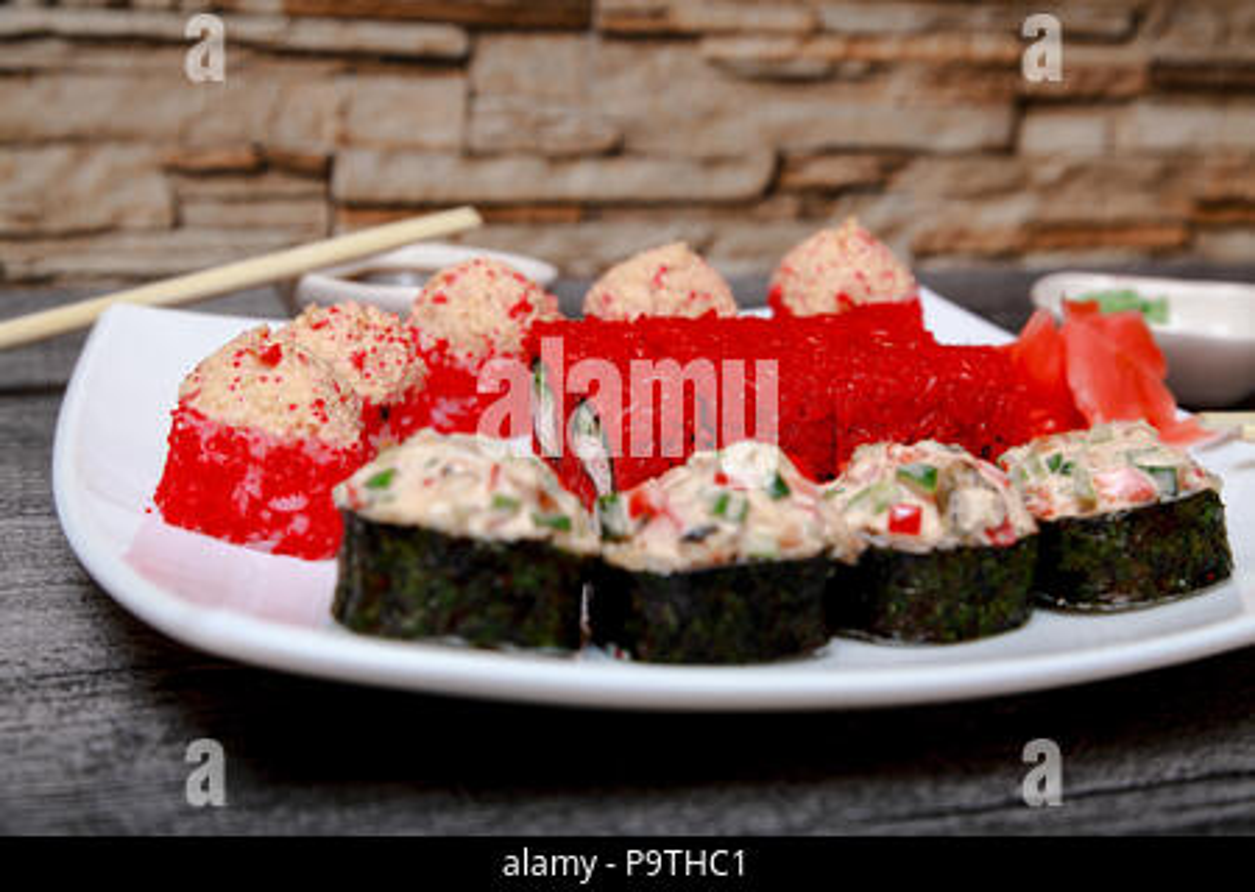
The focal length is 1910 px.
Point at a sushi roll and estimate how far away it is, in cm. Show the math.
Location: (461, 547)
Opposite edges: (344, 519), (589, 570)
Apparent size = √((589 − 344)² + (570 − 519)²) = 250 px
Actual size ≈ 4.5 cm
Depth = focal length × actual size / apparent size = 1910 × 4.5 / 250 = 34.4 cm
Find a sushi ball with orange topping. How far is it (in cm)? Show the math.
Location: (263, 447)
Opposite edges: (252, 544), (274, 335)
Apparent size = √((274 − 252)² + (544 − 335)²) = 210 px
Actual size ≈ 4.4 cm
Depth = focal length × actual size / apparent size = 1910 × 4.4 / 210 = 40.0 cm
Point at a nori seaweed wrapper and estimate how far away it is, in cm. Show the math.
Location: (458, 586)
Opposite edges: (341, 572), (581, 600)
Apparent size = √((581 − 341)² + (600 − 572)²) = 242 px
Actual size ≈ 4.4 cm
Depth = focal length × actual size / apparent size = 1910 × 4.4 / 242 = 34.7 cm
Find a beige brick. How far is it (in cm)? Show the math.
Location: (539, 179)
Opposite edges: (333, 185), (768, 179)
Apparent size = √((768 − 333)² + (185 − 179)²) = 435 px
Actual size ≈ 18.9 cm
Depth = focal length × actual size / apparent size = 1910 × 18.9 / 435 = 83.0 cm
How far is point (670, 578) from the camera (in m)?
0.347
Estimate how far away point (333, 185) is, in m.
0.807
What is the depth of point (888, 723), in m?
0.361
